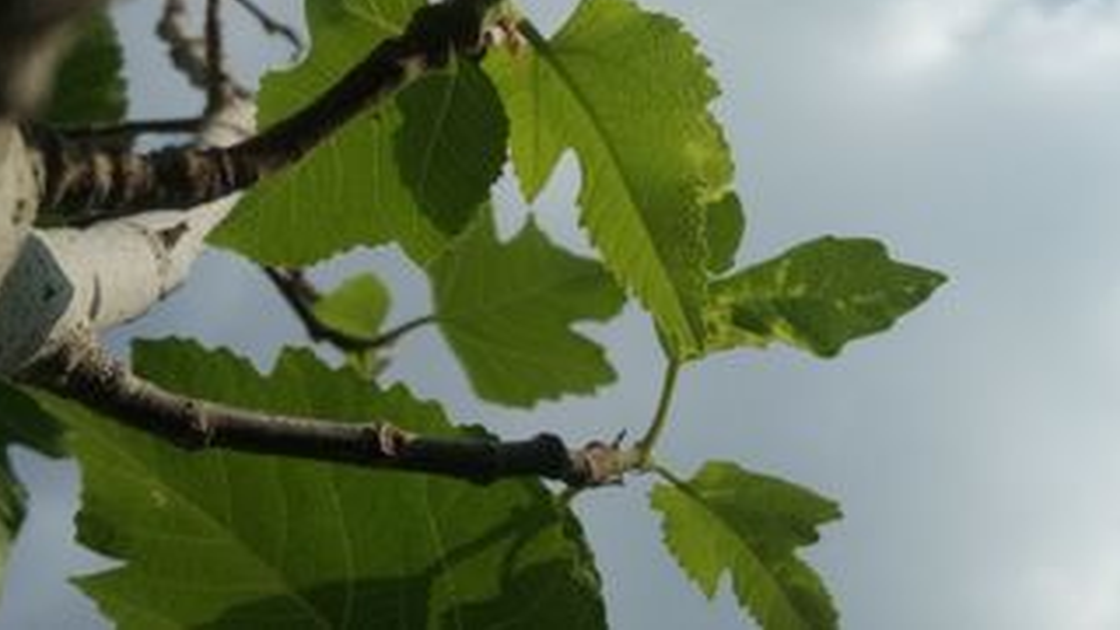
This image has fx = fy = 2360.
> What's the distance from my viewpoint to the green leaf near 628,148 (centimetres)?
It's roughly 60.1 cm from the lens.
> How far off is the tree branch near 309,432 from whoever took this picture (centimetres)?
It's 57.4 cm away.
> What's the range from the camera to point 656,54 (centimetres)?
Estimated at 59.3 cm.
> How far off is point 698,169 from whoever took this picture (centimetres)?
Maybe 60.0 cm.
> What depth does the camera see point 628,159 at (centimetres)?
About 60.1 cm from the camera.
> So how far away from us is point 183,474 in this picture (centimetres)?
That's 64.1 cm.
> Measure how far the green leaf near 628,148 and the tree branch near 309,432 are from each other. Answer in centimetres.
My estimate is 10.8 cm.
